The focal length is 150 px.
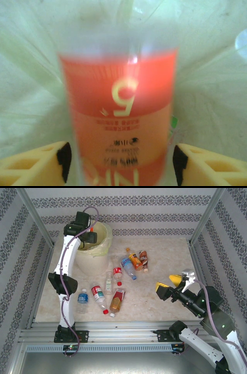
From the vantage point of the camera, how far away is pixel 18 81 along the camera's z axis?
0.148 metres

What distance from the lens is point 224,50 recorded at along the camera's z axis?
0.386 feet

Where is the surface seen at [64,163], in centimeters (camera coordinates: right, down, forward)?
(-3.2, 3.9, 8.5)

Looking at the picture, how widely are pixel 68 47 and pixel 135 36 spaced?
0.236ft

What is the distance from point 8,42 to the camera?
12.3 centimetres

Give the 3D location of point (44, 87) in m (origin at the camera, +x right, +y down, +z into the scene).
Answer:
(-0.092, -0.009, 0.181)

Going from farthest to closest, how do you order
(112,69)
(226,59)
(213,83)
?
(213,83) > (226,59) > (112,69)

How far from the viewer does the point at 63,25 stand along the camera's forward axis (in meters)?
0.139

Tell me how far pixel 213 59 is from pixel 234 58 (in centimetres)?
1.5

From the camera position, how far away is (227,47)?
0.115 meters

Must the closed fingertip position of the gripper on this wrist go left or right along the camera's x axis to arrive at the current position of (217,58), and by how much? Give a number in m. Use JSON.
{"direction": "right", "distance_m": 0.081}

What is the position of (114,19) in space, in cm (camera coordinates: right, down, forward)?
(-0.6, -7.1, 14.4)

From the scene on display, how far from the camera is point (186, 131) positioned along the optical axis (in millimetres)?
253

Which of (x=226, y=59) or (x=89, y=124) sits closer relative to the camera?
(x=89, y=124)

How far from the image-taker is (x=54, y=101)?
20.9 centimetres

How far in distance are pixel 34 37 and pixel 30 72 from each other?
0.038 m

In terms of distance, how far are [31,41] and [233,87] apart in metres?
0.187

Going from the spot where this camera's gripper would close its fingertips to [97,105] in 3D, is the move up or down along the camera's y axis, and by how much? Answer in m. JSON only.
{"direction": "up", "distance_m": 0.029}

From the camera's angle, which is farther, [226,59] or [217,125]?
[217,125]

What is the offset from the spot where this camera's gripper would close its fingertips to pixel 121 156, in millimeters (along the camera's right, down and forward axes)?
(0, -4, -20)

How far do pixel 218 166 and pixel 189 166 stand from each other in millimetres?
13

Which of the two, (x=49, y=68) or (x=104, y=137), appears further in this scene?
(x=49, y=68)

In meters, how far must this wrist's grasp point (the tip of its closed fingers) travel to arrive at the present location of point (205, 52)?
0.107

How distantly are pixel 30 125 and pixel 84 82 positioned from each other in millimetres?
153

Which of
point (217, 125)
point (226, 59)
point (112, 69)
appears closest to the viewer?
point (112, 69)

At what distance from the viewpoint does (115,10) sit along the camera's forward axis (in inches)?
5.32

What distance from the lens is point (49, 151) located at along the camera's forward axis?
0.253 feet
